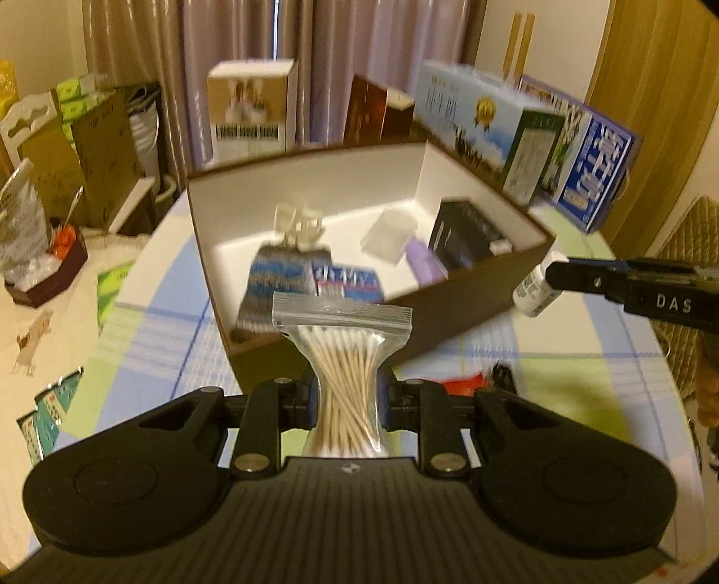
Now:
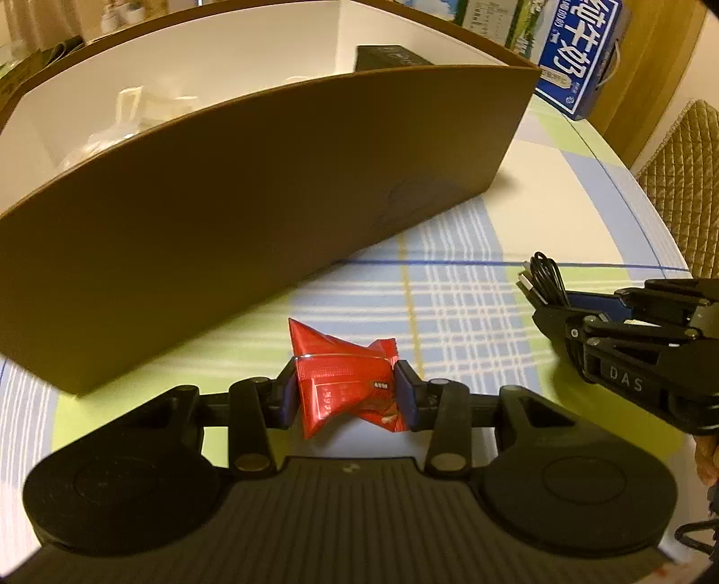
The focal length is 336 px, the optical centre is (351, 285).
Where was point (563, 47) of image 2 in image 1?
[584, 175]
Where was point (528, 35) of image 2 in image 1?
[559, 162]
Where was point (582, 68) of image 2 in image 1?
[597, 194]
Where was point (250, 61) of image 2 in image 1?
[358, 189]
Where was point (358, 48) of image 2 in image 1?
[441, 203]
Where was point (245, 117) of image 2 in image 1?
[418, 294]
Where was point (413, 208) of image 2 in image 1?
[470, 322]
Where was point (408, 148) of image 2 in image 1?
[475, 296]
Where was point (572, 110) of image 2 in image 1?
[586, 227]
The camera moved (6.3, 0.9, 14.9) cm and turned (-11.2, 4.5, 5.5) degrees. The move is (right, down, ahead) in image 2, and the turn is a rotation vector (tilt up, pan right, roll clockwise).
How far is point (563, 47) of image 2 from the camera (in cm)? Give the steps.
Same point in image 1: (584, 175)
Lens distortion: too large to triangulate
Depth by eye ≈ 32.9 cm
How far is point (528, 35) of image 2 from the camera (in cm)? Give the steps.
Same point in image 1: (559, 162)
Lens distortion: too large to triangulate
Depth by eye ≈ 36.3 cm
